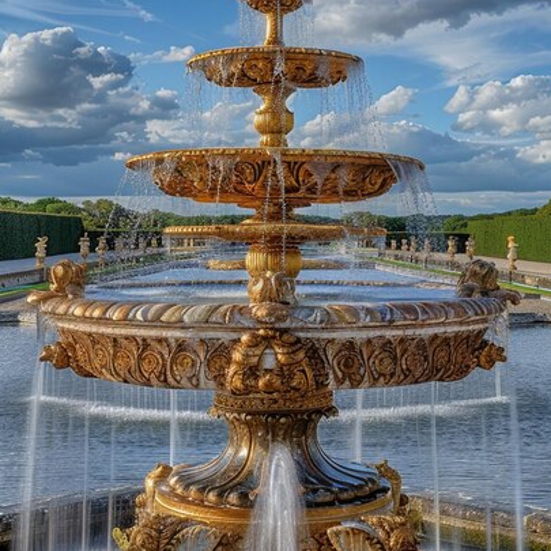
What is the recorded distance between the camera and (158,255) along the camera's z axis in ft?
119

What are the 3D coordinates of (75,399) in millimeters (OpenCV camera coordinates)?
(-2585, 1601, 11522)

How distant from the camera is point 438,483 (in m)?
7.24

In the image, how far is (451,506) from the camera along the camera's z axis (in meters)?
5.58

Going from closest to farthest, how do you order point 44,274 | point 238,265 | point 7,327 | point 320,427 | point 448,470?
point 238,265
point 448,470
point 320,427
point 7,327
point 44,274

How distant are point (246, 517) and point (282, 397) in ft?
2.38

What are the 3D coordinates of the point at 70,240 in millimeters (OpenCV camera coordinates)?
(-14529, -2484, 63691)

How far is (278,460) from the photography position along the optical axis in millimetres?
4477

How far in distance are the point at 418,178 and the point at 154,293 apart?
1552mm

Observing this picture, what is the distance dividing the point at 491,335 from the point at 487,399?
24.4 feet

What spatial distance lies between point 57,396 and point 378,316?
878cm

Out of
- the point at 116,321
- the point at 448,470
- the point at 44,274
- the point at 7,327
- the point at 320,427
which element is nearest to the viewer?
the point at 116,321

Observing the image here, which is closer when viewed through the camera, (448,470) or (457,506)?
(457,506)

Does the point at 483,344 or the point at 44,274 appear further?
the point at 44,274

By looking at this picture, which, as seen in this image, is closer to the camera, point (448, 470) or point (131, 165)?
point (131, 165)

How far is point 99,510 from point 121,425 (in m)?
4.01

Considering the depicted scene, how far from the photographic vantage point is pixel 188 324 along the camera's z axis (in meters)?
3.84

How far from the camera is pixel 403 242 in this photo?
59747 millimetres

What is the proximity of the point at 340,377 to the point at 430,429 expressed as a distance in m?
5.96

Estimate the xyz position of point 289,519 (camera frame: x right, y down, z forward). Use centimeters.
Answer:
(7, 117, 425)

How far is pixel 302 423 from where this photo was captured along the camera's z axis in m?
4.69

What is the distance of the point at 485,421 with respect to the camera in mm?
10090

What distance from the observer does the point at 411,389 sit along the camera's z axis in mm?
12432
